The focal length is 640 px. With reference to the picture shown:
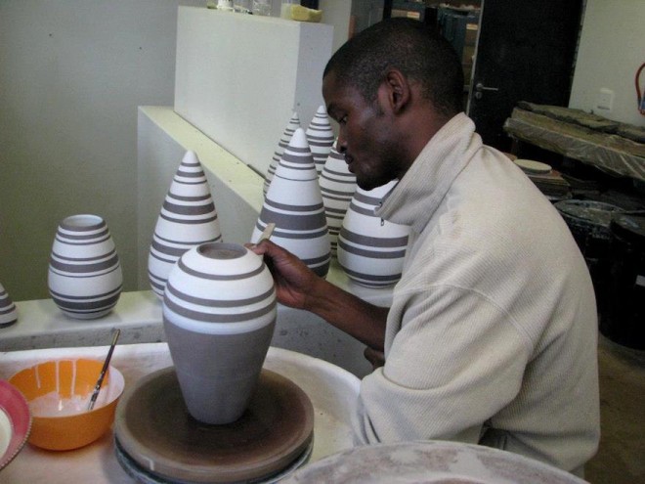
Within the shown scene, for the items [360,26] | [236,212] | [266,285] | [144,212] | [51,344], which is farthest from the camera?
[360,26]

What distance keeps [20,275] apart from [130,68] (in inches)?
52.9

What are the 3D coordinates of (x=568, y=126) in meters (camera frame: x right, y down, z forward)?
(1.55, -0.73, 4.04)

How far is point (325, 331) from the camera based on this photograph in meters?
1.49

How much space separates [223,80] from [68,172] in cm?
146

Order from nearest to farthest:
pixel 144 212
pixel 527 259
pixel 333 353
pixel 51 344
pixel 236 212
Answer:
pixel 527 259, pixel 51 344, pixel 333 353, pixel 236 212, pixel 144 212

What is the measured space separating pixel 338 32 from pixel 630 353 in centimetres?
266

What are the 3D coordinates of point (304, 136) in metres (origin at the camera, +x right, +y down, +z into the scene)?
(-0.04, -0.25, 1.50)

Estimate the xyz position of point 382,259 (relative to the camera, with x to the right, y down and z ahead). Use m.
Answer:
(0.14, 0.04, 1.49)

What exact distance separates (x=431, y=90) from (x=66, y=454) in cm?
84

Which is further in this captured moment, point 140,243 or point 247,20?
point 140,243

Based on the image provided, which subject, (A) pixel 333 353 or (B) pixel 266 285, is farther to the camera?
(A) pixel 333 353

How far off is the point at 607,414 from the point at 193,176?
210 cm

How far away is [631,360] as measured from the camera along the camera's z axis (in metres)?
3.07

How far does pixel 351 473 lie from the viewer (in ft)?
1.64

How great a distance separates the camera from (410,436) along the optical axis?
839mm

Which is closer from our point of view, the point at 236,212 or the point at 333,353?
the point at 333,353

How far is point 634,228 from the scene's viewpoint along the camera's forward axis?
303cm

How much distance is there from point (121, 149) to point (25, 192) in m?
0.58

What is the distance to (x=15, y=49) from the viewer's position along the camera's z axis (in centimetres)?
338

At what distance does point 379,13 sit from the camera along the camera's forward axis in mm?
4480

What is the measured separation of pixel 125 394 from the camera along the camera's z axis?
1.06m

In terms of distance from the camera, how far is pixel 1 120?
345cm
